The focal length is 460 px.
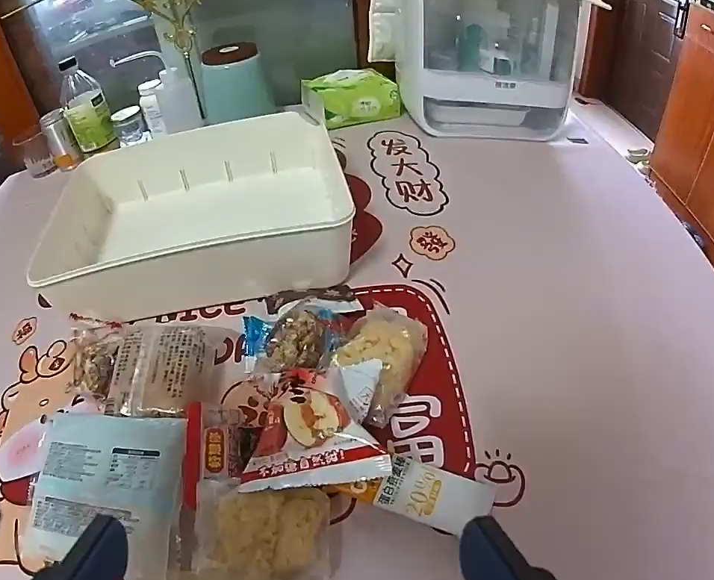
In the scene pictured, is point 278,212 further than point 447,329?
Yes

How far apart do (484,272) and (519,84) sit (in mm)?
323

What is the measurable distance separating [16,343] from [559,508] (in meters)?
0.563

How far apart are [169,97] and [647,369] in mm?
733

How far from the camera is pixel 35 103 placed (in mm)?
661

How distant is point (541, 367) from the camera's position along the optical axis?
1.252 ft

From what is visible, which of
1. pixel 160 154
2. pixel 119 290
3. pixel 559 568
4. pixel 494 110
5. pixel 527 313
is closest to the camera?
pixel 559 568

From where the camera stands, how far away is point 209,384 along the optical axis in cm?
35.2

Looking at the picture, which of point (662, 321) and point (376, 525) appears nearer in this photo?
point (376, 525)

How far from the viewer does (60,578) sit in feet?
0.206

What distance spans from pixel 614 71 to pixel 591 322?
3203 millimetres

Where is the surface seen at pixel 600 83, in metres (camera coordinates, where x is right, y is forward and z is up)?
(1.787, 2.756, 1.597)

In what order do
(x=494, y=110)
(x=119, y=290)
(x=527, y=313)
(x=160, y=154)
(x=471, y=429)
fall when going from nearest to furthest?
(x=471, y=429) → (x=119, y=290) → (x=527, y=313) → (x=160, y=154) → (x=494, y=110)

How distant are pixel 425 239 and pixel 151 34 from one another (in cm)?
59.1

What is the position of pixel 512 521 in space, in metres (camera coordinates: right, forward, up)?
(0.119, 0.288, -0.160)

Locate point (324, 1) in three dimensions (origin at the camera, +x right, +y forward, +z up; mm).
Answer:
(-34, 675, 505)

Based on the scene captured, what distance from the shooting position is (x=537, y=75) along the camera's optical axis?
0.584 metres

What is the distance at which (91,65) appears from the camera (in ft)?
2.138

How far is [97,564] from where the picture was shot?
0.075 meters

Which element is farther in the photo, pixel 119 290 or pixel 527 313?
pixel 527 313

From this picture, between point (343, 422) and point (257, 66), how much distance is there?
1.942 ft

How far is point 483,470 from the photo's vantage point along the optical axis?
0.316m

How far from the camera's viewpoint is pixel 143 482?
26.5 centimetres
